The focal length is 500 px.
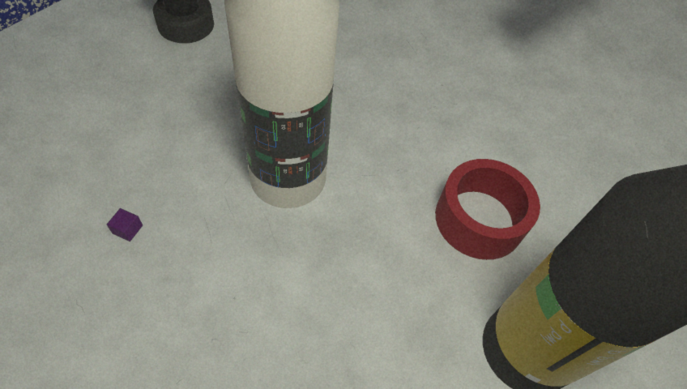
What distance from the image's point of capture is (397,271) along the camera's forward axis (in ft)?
1.702

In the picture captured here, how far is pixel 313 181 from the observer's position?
20.74 inches

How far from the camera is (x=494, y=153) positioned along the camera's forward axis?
61.7 centimetres

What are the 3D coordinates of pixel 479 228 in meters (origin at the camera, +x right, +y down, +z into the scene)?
(0.137, 0.034, 0.499)

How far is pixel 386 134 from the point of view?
62.1cm

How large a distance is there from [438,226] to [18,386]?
42.7 centimetres

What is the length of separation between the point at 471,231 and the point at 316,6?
26.9cm

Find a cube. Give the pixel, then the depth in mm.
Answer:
[125, 224], 501 mm

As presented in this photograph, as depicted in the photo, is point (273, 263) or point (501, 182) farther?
point (501, 182)

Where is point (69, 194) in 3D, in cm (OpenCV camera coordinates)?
(-29.9, 0.0, 54.0)

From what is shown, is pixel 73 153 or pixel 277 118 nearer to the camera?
pixel 277 118

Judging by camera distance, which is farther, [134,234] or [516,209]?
[516,209]

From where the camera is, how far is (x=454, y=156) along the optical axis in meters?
0.610

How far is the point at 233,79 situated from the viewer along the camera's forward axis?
0.655 metres

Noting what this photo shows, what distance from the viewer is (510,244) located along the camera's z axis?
510mm

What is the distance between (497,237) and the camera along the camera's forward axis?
0.494 meters

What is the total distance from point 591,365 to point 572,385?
0.376 ft

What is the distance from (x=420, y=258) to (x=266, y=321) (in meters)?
0.172
